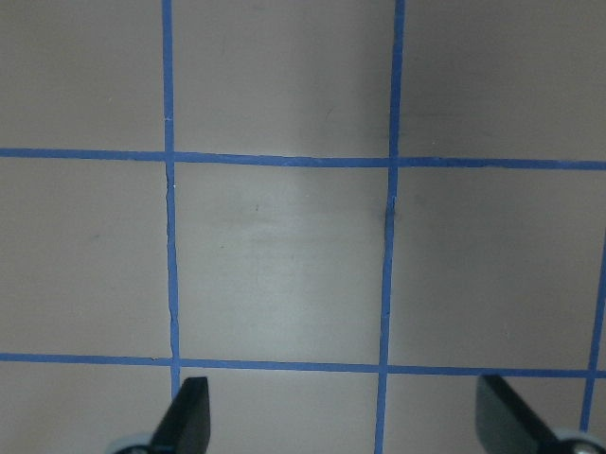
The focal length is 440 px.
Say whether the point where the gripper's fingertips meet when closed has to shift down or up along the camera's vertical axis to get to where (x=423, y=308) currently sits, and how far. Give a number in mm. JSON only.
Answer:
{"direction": "down", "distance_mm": 35}

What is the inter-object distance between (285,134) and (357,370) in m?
0.28

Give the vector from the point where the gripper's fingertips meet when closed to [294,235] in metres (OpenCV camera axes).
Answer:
(-0.026, -0.048, 0.325)

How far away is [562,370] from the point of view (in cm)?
50.3

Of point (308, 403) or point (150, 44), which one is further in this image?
point (308, 403)

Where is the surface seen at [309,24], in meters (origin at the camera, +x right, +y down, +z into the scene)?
(0.002, -0.208, 0.451)

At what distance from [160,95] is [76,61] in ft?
0.31

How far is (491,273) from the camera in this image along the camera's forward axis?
1.600ft

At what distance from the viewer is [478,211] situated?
477mm

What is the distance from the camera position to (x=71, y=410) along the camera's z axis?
52.4 centimetres

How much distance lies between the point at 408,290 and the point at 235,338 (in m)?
0.20

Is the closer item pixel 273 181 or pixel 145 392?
pixel 273 181

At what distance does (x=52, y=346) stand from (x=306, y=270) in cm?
31.2

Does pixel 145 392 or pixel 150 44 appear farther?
pixel 145 392

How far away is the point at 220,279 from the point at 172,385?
0.14 m

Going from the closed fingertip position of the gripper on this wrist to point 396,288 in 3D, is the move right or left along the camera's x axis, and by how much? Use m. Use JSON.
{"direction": "right", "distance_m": 0.088}

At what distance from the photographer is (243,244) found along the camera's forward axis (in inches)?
19.21

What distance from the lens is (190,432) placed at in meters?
0.12

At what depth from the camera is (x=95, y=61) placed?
46.1 cm

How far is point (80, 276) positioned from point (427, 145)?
41.4 cm

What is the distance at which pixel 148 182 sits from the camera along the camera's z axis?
0.48 meters

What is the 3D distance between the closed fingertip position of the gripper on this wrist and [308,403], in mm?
386

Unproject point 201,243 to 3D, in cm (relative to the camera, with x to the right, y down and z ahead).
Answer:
(-11.8, 1.9, 48.9)

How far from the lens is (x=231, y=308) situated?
0.50 m

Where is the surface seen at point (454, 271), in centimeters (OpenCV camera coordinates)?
(16.5, 5.1, 48.8)
